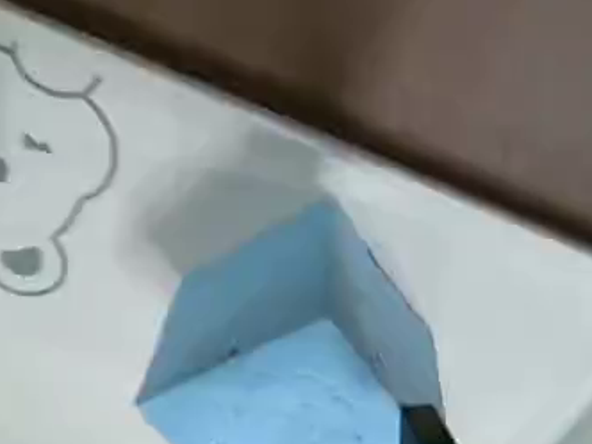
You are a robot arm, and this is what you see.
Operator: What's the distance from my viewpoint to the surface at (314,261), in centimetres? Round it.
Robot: 19 cm
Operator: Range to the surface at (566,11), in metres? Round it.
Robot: 0.18 m
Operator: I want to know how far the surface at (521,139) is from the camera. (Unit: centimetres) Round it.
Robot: 20 cm
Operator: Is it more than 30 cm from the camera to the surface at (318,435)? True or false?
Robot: false
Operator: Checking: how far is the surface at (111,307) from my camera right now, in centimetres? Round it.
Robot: 24 cm
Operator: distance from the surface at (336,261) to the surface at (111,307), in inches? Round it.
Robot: 4 in
